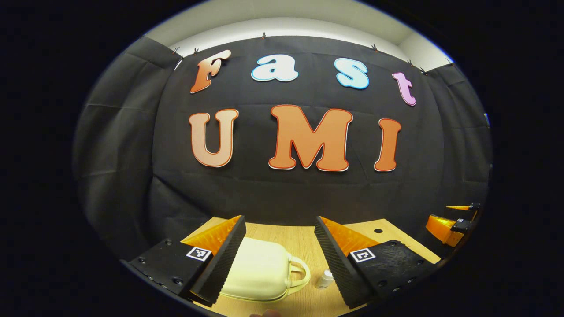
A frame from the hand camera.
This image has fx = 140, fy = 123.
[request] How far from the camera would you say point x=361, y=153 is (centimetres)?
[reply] About 61.1 centimetres from the camera.
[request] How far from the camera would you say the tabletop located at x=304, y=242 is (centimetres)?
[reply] About 62.0 centimetres from the camera.
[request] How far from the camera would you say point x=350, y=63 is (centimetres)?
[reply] About 46.5 centimetres from the camera.
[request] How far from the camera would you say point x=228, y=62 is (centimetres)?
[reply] About 57.0 centimetres from the camera.
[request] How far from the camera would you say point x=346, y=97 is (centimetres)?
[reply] About 54.9 centimetres from the camera.
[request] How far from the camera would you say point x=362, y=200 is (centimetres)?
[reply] About 66.6 centimetres from the camera.
